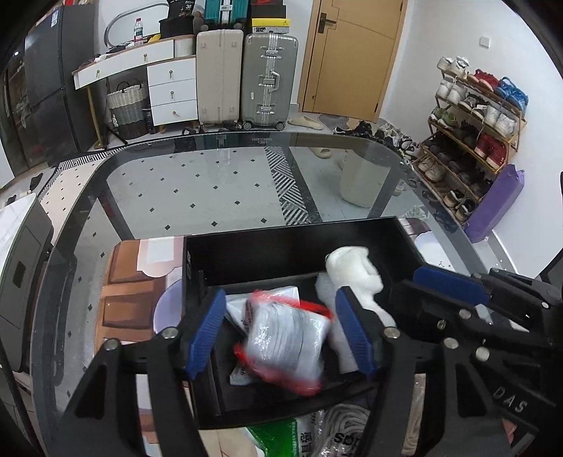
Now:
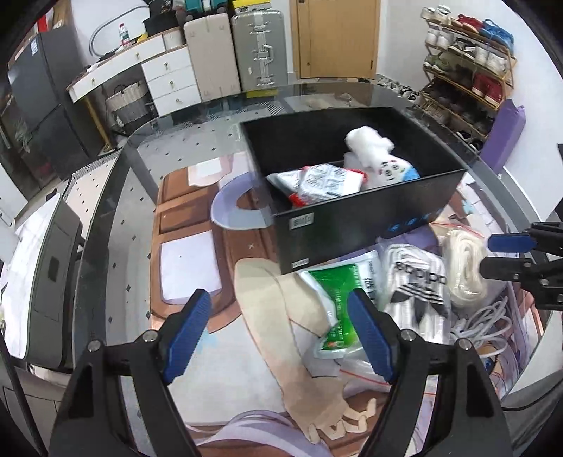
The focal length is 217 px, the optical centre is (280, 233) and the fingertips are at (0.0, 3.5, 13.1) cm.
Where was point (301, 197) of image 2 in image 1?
[247, 354]
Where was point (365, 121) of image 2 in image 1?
[356, 236]
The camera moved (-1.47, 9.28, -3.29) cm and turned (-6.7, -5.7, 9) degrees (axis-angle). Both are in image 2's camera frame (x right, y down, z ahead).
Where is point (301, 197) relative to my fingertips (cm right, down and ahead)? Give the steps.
Same point in image 1: (247, 354)
Lens distortion: too large to triangulate
Depth ≈ 17.0 cm
Right of the camera = (x - centre x) × depth / focal length = (301 - 280) × 17.0 / 217 = 1.6 cm
Down from the camera = (y - centre y) × depth / focal length = (197 - 233) × 17.0 / 217 = -2.8 cm
Offset = (right, down, depth) - fingertips = (1.6, -2.8, 17.0) - (0.0, 3.5, 13.1) = (1.6, -6.3, 3.9) cm
Between the fingers? no
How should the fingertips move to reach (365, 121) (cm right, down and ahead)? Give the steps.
Same point in image 1: (356, 236)
Lens distortion: too large to triangulate
Depth ≈ 19.7 cm
Right of the camera ≈ 9.1 cm
Down from the camera ≈ -12.0 cm
Offset = (right, down, depth) - fingertips = (9.1, -12.0, 19.7) - (0.0, 3.5, 13.1) = (9.1, -15.5, 6.6) cm
Between the fingers? no
